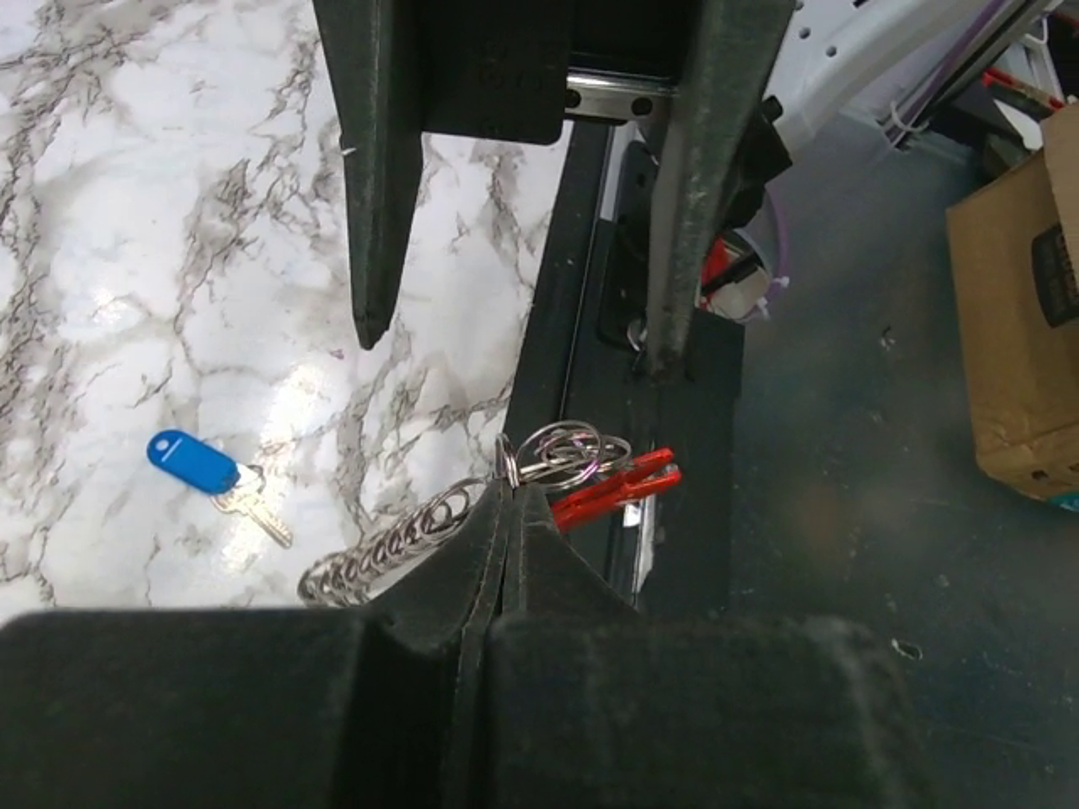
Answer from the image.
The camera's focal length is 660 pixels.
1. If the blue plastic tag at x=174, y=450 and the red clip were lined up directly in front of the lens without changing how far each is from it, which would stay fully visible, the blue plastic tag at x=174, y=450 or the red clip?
the red clip
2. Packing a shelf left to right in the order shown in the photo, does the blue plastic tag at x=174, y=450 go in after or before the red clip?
before
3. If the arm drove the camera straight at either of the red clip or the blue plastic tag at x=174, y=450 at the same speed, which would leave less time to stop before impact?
the red clip
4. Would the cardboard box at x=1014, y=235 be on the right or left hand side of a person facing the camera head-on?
left
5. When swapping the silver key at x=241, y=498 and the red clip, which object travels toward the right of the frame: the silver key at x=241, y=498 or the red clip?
the silver key
